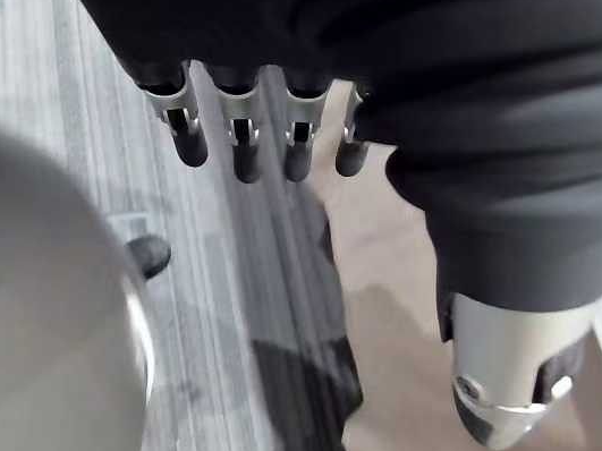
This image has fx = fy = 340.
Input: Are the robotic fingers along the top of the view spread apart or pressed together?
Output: The fingers are spaced apart, with visible gaps between them.
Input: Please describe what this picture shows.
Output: A robotic hand with a black covering and metallic finger joints is seen from close range above a grey streaked surface and a beige area, with a blurred, smooth grey object at the left edge.
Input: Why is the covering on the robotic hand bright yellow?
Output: It is not yellow; it is black.
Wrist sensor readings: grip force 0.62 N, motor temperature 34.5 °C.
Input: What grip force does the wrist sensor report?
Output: 0.62 N.
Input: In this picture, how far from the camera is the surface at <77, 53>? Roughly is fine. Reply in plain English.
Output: In this image, the depth of the surface at <77, 53> is roughly 646 mm.
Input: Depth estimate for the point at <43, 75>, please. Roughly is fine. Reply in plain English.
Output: In camera coordinates, the point at <43, 75> has a depth of 621 mm.
